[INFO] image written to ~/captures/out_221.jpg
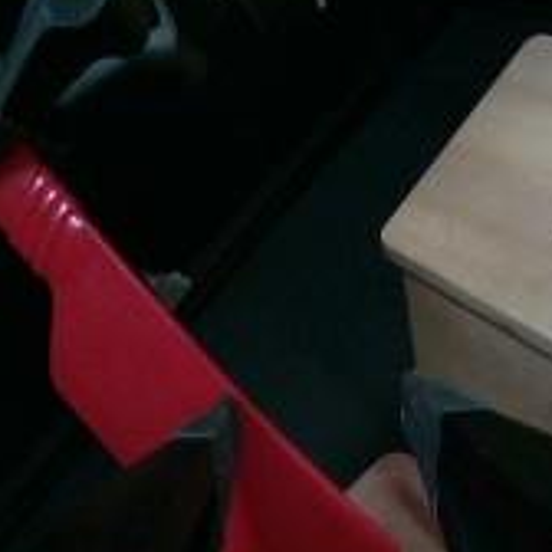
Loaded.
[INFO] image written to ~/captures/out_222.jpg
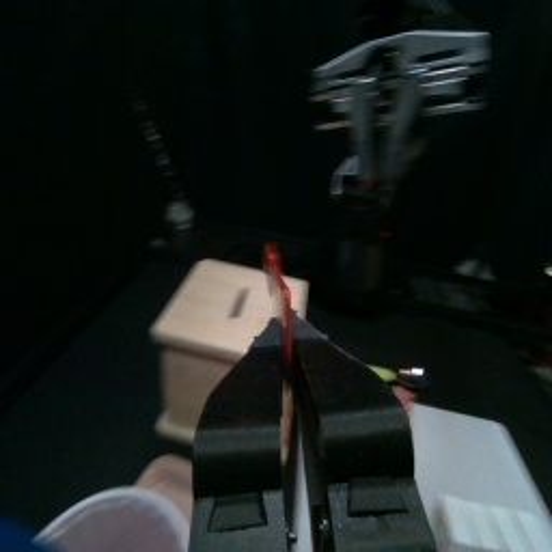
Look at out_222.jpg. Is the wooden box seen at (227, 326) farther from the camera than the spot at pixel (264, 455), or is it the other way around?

wooden box seen at (227, 326)

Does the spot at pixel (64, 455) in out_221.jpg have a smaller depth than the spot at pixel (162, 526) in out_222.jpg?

no

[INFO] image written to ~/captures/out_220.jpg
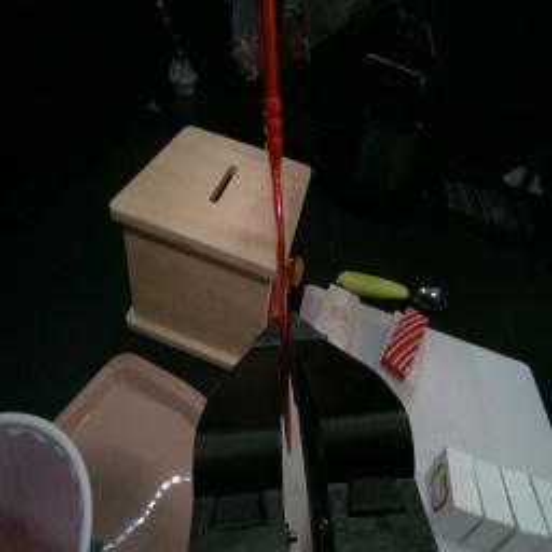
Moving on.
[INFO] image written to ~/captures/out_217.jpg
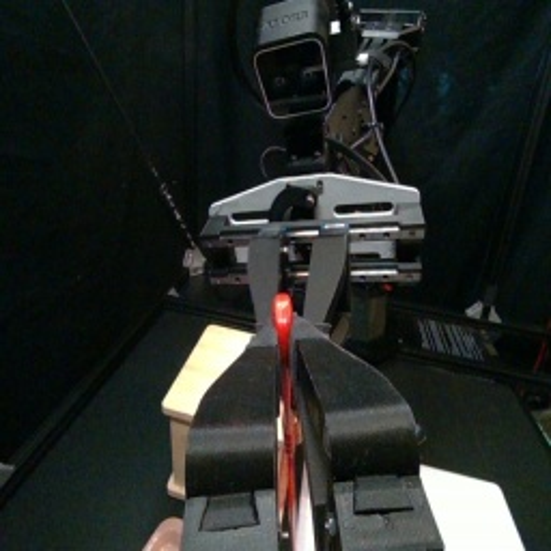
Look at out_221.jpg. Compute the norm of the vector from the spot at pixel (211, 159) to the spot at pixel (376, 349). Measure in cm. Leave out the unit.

17.8

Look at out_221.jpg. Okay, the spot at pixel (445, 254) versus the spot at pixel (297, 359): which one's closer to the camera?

spot at pixel (445, 254)

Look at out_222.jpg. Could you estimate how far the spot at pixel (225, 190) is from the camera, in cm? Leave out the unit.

81.1

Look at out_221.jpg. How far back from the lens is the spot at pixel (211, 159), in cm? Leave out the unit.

42.6

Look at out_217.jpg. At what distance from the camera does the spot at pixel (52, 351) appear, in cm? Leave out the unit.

46.5

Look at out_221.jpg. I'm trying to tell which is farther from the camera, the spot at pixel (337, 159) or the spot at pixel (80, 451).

spot at pixel (337, 159)

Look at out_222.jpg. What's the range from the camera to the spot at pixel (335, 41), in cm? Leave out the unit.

69.3

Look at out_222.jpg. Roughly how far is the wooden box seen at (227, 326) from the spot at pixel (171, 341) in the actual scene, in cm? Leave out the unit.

5.8

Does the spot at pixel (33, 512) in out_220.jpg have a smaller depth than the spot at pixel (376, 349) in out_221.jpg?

yes

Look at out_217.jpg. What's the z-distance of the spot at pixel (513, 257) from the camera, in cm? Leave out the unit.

77.5

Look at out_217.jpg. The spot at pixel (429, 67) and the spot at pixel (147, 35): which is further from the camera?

spot at pixel (429, 67)

